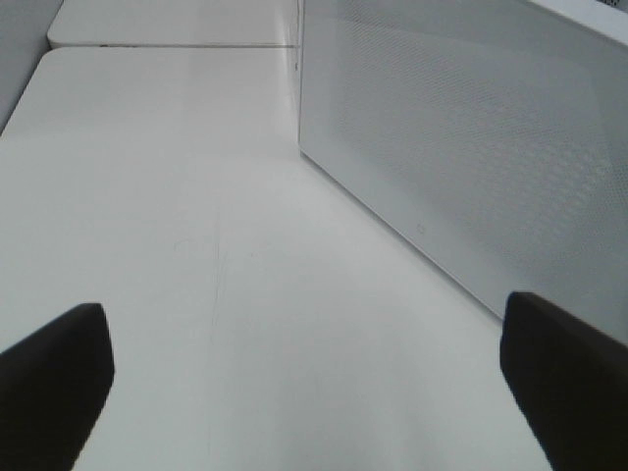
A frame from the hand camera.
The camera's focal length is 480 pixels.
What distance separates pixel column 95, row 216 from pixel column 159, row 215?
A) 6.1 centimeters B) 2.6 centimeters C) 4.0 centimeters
A
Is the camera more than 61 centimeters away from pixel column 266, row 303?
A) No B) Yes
A
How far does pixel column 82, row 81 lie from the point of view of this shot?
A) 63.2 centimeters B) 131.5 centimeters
A
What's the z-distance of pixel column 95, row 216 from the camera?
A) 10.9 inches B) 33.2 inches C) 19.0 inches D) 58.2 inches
C
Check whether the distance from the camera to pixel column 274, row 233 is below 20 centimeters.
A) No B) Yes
A
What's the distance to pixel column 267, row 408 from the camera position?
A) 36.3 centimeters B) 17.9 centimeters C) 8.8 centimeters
A
